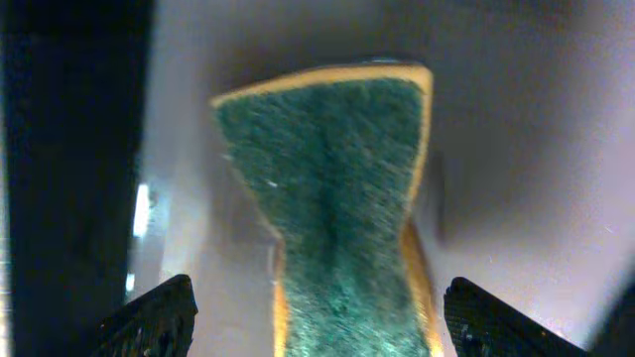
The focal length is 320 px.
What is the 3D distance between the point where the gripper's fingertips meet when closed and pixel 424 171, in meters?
0.051

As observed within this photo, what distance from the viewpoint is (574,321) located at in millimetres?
115

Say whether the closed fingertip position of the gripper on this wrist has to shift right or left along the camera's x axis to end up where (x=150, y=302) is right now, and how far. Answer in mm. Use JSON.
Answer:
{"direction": "left", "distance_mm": 38}

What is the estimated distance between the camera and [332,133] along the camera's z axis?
0.267 feet

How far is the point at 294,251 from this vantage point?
0.302 feet

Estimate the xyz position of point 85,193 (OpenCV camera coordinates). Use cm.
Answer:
(-6.8, 0.4, 9.3)

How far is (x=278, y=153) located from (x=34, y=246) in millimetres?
68

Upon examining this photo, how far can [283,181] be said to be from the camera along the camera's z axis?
0.285 ft

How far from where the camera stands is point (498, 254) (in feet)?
0.362

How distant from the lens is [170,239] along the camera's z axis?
119 millimetres

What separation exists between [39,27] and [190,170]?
54 millimetres

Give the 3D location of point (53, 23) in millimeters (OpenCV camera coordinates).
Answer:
(-59, -35, 71)

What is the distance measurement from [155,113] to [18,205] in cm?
4.4

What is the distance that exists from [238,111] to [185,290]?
5.2 cm

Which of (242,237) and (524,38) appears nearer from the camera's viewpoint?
(524,38)

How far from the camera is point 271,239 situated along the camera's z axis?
0.378ft

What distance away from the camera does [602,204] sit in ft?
0.337

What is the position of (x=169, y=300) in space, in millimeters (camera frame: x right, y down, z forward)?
(-38, 31, 81)

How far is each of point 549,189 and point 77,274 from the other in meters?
0.151

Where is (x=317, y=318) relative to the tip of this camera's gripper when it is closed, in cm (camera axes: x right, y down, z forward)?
(0.0, 0.8, 0.1)

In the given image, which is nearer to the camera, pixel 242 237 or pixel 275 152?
pixel 275 152

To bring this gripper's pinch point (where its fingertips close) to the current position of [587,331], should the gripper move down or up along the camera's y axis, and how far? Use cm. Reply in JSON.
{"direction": "down", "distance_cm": 2.1}

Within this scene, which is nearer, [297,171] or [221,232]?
[297,171]

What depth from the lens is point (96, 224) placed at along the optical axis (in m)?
0.100

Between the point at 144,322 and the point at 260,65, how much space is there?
75 mm
